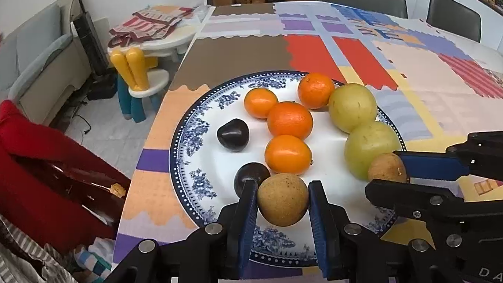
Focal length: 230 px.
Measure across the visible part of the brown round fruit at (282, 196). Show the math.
Physical size ≈ 2.8 cm
Opposite edges: (282, 173), (282, 227)
Size in pixels = 227 - 173 = 54 px
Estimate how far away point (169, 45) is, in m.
0.953
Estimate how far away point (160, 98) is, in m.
1.165
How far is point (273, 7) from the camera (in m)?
0.549
